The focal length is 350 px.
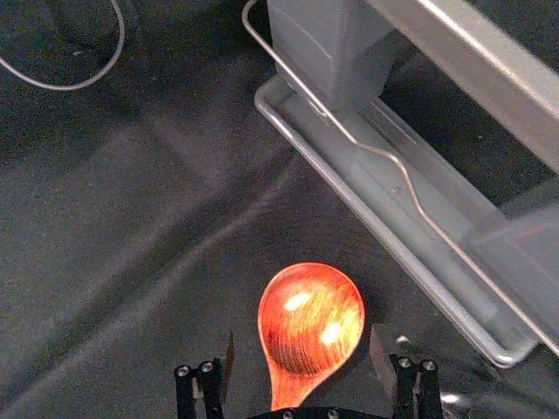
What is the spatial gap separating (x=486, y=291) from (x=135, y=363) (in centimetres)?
22.4

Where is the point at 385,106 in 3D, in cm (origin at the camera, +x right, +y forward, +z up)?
(7.4, 23.7, 7.2)

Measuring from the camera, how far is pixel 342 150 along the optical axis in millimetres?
237

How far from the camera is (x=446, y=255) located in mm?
212

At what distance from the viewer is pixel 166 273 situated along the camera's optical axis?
237mm

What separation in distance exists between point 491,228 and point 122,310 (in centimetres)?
22.4

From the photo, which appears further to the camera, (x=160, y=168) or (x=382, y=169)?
(x=160, y=168)

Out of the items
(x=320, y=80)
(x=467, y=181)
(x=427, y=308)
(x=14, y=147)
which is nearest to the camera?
(x=320, y=80)

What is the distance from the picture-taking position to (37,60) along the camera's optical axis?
28.3 centimetres

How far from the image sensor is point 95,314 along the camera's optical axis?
23.3 cm

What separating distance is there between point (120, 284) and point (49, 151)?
121mm

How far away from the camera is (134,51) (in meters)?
0.282

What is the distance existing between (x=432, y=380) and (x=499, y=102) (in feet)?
0.321

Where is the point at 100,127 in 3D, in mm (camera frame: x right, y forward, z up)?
(-139, 267, 65)

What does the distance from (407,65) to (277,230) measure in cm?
16.8

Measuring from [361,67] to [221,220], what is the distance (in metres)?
0.137

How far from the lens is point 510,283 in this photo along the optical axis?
153 millimetres

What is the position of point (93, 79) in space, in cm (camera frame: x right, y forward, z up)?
(-13.4, 24.5, 9.4)

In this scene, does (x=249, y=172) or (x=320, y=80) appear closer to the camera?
(x=320, y=80)

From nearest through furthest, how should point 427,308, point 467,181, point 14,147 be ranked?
1. point 427,308
2. point 467,181
3. point 14,147

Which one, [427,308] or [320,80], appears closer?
[320,80]

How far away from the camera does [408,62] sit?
0.272m

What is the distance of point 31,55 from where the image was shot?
285mm
